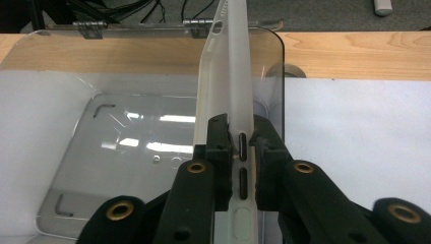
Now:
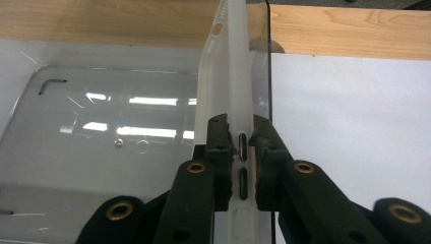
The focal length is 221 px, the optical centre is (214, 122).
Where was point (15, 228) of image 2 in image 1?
[74, 226]
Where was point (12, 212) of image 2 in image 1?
[72, 215]
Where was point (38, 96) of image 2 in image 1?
[92, 118]
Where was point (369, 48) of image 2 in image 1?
[392, 69]
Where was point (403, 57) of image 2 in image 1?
[430, 77]
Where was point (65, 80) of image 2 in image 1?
[114, 105]
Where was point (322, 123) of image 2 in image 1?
[341, 144]
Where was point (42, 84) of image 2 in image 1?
[96, 109]
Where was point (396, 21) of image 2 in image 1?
[422, 42]
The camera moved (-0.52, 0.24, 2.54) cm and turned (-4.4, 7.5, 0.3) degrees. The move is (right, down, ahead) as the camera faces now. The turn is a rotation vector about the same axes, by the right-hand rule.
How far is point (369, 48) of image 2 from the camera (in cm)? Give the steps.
In image 1: (392, 69)
Lens distortion: small
With the camera's turn undone = (392, 69) rotated by (4.4, -7.5, -0.3) degrees = (351, 55)
Disparity in x = 351 − 369 = -18 px
Pixels from centre = 351 − 214 = 137 px
Depth = (focal length × move right − pixels from centre × move ahead) ÷ disparity = (221 × (-0.52) − 137 × 2.54) ÷ (-18) = (-114.92 − 347.98) ÷ (-18) = -462.9 ÷ (-18) = 25.7 cm
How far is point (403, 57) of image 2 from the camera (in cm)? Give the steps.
In image 1: (430, 77)
Lens distortion: small
With the camera's turn undone = (430, 77) rotated by (4.4, -7.5, -0.3) degrees = (382, 64)
Disparity in x = 382 − 403 = -21 px
Pixels from centre = 382 − 214 = 168 px
Depth = (focal length × move right − pixels from centre × move ahead) ÷ disparity = (221 × (-0.52) − 168 × 2.54) ÷ (-21) = (-114.92 − 426.72) ÷ (-21) = -541.64 ÷ (-21) = 25.8 cm
